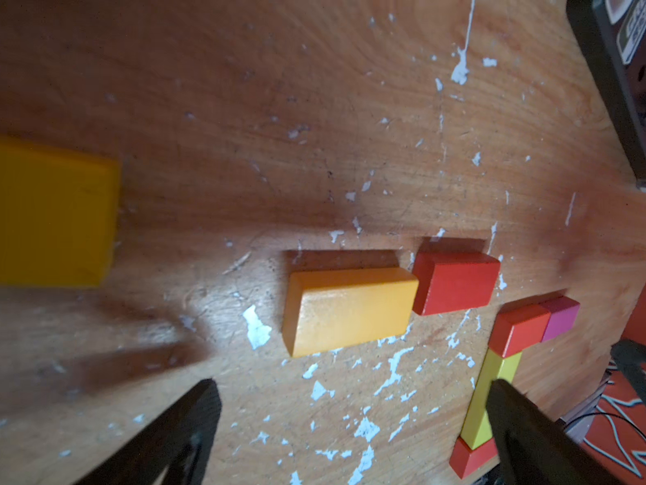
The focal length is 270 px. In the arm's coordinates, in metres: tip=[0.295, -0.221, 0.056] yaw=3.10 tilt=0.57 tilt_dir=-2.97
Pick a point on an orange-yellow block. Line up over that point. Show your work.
Orange-yellow block: at (349, 312)
Spot straight below the gripper: (323, 351)
Error right in the picture ≈ 0.012 m
Error up in the picture ≈ 0.014 m
Picture right, in the arm's axes = (cos(yaw), sin(yaw)) = (cos(3.10), sin(3.10)) = (-0.999, 0.042)
Picture up, in the arm's axes = (-sin(yaw), cos(yaw)) = (-0.042, -0.999)
Move = error right × picture right + error up × picture up = 0.012 × (-0.999, 0.042) + 0.014 × (-0.042, -0.999) = (-0.013, -0.013) m
New position = tip + move = (0.295, -0.221) + (-0.013, -0.013) = (0.282, -0.234) m
Length of the move = √((-0.013)² + (-0.013)²) = 0.018 m
Lined up before moving (within 0.02 m)? 0.018 < 0.02, so yes
